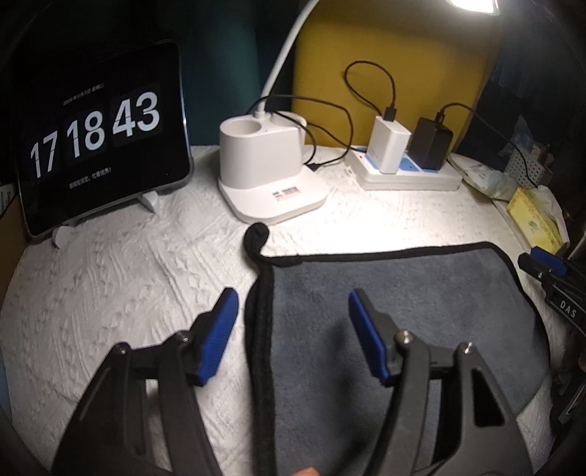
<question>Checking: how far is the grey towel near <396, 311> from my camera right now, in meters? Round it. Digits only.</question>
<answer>0.15</answer>
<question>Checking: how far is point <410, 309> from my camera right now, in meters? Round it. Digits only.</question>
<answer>0.15</answer>
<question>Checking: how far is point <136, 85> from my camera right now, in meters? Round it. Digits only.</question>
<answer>0.16</answer>
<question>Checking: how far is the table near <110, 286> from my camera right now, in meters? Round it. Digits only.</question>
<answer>0.14</answer>
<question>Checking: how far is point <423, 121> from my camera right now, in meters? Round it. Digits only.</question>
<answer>0.24</answer>
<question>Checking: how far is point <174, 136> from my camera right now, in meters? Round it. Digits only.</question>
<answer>0.20</answer>
